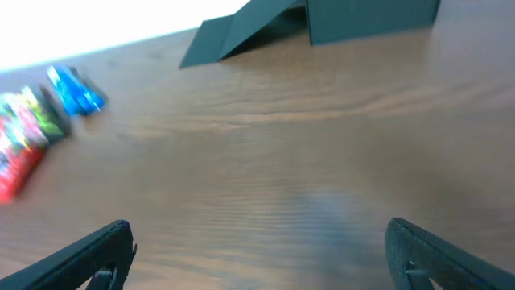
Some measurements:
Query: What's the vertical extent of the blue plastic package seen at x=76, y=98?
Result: About 0.04 metres.
